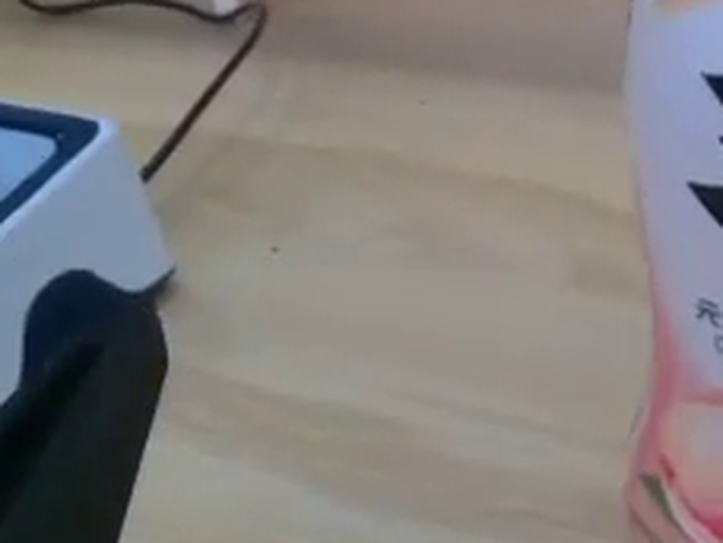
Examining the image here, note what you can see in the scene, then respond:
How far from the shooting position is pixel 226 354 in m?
0.367

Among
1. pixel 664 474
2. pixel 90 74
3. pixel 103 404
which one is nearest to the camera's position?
pixel 103 404

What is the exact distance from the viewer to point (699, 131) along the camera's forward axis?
5.90 inches

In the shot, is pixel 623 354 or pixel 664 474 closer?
pixel 664 474

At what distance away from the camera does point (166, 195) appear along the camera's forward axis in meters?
0.468

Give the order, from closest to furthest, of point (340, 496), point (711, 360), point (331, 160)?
point (711, 360)
point (340, 496)
point (331, 160)

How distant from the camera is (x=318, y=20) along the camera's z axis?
60.0 centimetres

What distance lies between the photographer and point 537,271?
37.8 centimetres

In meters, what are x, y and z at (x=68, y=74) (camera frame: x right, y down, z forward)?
(-0.155, -0.104, 0.596)

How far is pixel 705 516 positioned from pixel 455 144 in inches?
10.99

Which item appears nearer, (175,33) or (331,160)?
(331,160)

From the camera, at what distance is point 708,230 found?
160mm

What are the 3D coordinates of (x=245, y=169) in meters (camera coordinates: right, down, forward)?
(-0.049, -0.043, 0.473)

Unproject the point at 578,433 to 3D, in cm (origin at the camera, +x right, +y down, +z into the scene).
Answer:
(6.6, 4.9, 30.7)

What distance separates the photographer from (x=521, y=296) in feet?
1.202

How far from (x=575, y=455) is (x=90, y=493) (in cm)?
21.7

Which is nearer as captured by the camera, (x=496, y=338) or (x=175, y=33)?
(x=496, y=338)

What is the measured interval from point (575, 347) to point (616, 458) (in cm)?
5.3

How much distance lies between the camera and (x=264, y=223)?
0.435m

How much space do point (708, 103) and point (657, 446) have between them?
90 millimetres

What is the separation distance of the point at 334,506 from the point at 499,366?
2.94 inches

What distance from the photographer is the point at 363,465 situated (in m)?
0.312

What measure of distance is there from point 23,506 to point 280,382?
0.257 meters
